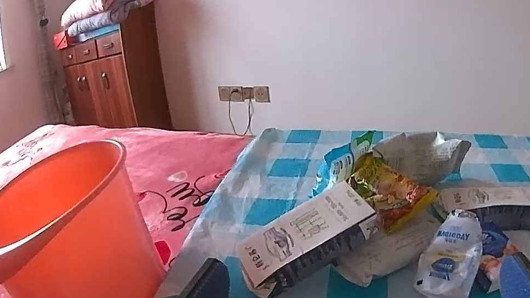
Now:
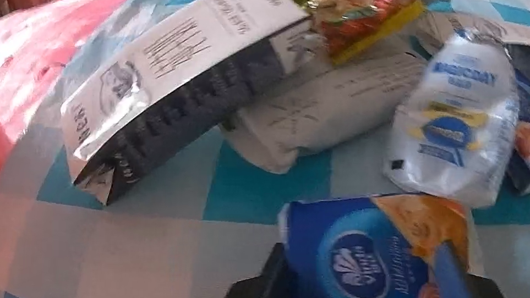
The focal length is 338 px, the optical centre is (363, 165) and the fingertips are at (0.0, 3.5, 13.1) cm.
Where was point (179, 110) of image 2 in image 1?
[317, 256]
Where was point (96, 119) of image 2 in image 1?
[266, 256]
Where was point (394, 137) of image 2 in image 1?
[418, 270]
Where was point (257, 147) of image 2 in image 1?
[353, 274]
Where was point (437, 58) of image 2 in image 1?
[440, 228]
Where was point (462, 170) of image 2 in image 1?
[449, 282]
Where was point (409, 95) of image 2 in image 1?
[426, 248]
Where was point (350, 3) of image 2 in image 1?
[394, 197]
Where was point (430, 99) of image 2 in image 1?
[436, 250]
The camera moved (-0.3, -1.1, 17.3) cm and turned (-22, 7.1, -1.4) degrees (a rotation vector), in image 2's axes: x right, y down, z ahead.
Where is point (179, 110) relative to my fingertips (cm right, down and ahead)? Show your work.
Same point in image 1: (317, 256)
Lens distortion: too large to triangulate
Depth ≈ 12.9 cm
Right of the camera ≈ -8.0 cm
Down from the camera ≈ -2.4 cm
From the fingertips = (right, down, depth) − fingertips = (-8.0, -2.4, 12.9) − (0.0, 3.5, 13.1) = (-8.0, -5.9, -0.2) cm
Between the fingers? no
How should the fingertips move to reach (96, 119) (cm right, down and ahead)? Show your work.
Same point in image 1: (266, 256)
Lens distortion: too large to triangulate
Depth ≈ 12.1 cm
Right of the camera ≈ -12.6 cm
Down from the camera ≈ -2.2 cm
From the fingertips = (right, down, depth) − fingertips = (-12.6, -2.2, 12.1) − (0.0, 3.5, 13.1) = (-12.6, -5.7, -1.0) cm
Between the fingers? no
